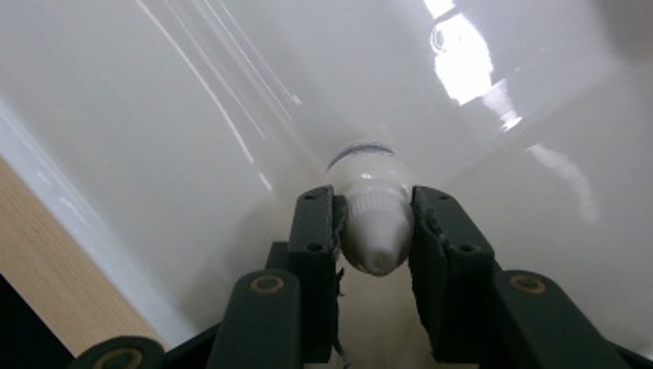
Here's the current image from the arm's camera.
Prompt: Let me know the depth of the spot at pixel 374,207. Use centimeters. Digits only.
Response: 9.9

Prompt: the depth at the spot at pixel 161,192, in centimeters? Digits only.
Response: 20.0

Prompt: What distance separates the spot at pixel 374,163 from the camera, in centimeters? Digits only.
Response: 12.5

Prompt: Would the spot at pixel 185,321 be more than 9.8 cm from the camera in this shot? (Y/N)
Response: Y

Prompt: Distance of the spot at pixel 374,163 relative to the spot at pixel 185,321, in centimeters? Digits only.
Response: 14.9

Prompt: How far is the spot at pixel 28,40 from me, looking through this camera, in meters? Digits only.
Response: 0.190

